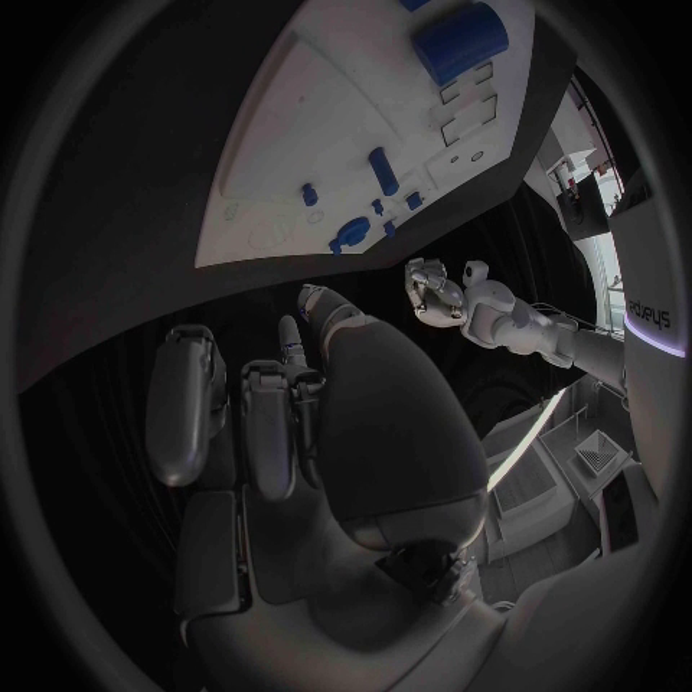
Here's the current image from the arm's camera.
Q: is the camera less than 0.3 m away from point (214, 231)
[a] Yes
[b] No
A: a
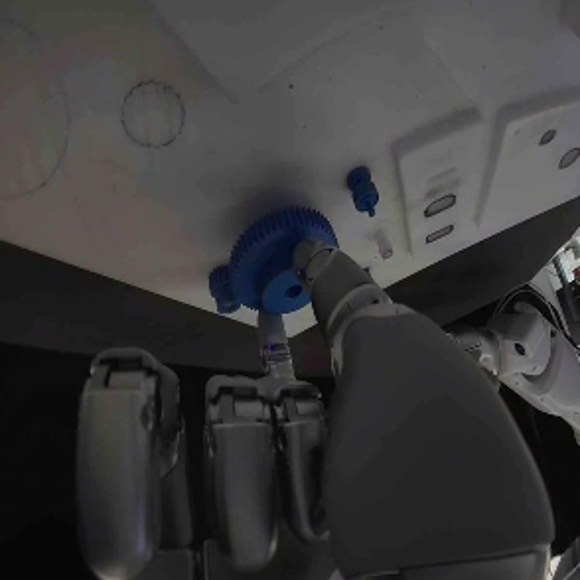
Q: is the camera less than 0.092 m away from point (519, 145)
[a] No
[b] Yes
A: a
